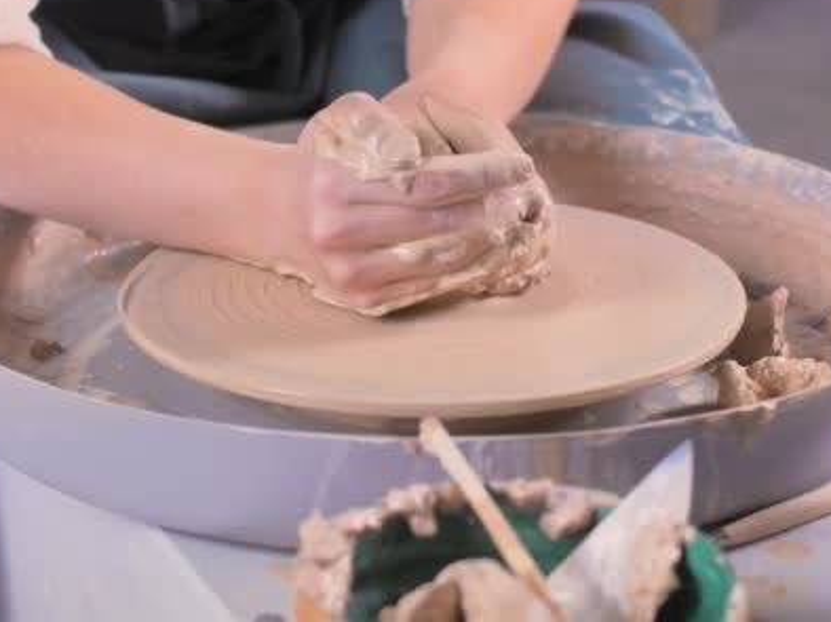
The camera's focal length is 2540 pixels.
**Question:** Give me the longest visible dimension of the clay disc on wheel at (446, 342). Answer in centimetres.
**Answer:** 31.4 centimetres

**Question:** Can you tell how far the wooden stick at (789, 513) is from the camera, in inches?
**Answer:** 47.9 inches

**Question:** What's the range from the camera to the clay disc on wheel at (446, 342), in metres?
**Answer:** 1.304 metres

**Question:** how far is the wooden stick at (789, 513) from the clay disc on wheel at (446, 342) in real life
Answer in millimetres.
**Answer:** 203 millimetres

